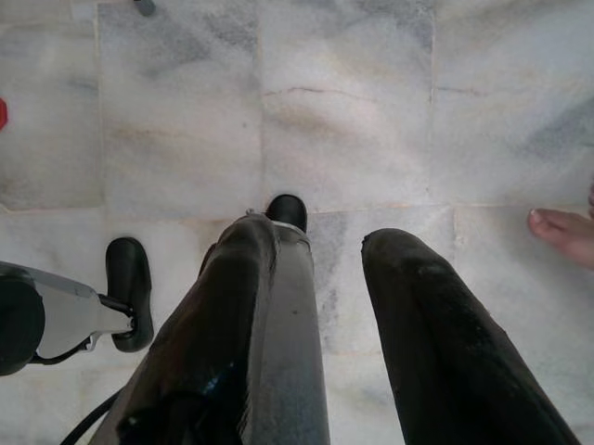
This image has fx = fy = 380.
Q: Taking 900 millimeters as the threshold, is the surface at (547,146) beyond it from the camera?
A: no
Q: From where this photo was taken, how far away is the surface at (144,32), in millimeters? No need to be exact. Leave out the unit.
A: 622
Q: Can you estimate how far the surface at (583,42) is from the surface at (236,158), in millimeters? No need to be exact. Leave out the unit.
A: 601
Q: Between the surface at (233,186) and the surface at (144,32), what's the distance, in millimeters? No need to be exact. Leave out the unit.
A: 297
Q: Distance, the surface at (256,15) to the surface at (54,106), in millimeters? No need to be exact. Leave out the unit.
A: 379
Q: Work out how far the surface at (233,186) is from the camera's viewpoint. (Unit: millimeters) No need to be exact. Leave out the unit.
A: 638
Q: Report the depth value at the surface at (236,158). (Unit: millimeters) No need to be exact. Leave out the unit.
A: 634
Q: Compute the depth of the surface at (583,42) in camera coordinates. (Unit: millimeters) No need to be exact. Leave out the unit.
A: 605
